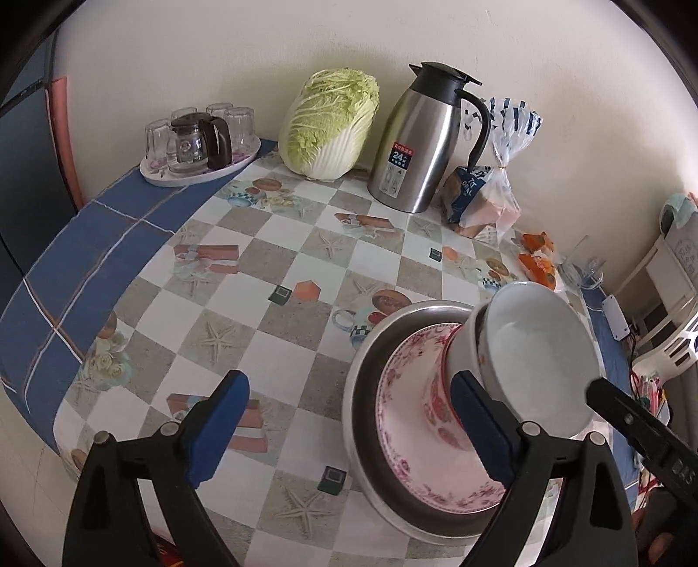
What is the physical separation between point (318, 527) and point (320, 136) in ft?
1.62

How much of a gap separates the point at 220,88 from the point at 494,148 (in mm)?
622

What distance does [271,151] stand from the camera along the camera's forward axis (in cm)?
50.7

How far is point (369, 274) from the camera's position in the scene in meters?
0.35

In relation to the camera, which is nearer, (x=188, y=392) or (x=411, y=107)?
(x=188, y=392)

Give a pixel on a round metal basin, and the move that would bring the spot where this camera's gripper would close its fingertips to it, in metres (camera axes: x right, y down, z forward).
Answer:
[371, 441], offset (0.017, 0.067, 0.042)

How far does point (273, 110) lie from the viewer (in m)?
0.49

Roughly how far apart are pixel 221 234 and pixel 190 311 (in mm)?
126

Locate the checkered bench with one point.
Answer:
(271, 279)

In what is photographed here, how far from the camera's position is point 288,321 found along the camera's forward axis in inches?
11.15

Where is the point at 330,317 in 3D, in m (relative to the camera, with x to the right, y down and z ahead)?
(-0.020, 0.020, 0.298)

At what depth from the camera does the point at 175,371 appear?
0.717 ft

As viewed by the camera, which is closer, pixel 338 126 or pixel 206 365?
pixel 206 365

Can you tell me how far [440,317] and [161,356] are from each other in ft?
0.95

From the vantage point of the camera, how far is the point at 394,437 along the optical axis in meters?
0.19

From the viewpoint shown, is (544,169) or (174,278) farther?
(544,169)

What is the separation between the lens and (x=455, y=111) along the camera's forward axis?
1.072 feet

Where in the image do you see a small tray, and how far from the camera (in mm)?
(196, 172), 399 mm

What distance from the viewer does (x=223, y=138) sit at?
14.51 inches

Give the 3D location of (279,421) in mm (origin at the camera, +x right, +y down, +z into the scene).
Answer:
(-62, 111, 219)
